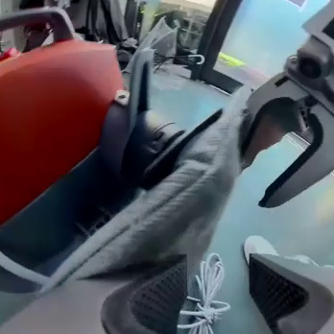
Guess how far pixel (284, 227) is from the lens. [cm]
44.2 cm or so.
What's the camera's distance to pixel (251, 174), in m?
Around 0.620 m.
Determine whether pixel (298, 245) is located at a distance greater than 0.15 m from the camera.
Yep.
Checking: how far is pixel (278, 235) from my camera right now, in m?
Somewhere near 0.422 m.
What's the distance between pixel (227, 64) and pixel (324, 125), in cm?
Estimated: 138.0 cm.
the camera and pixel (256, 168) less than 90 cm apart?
Yep.
